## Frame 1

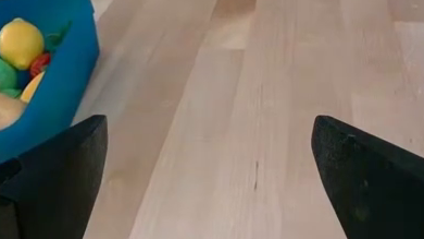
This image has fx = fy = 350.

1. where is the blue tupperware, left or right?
Left
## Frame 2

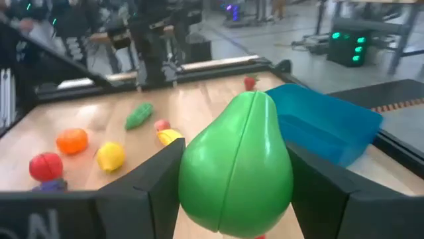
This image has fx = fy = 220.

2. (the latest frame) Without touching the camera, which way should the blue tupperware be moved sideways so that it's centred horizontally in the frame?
Left
